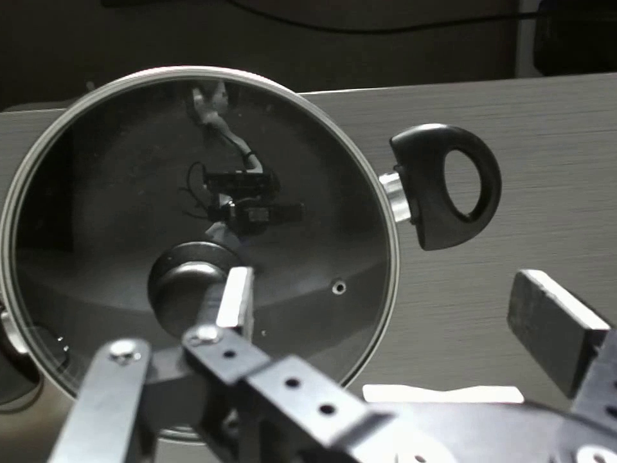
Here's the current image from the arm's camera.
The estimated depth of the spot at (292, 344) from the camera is fourteen inches.
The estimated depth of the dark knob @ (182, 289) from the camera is ten inches.
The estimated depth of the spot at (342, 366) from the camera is thirteen inches.
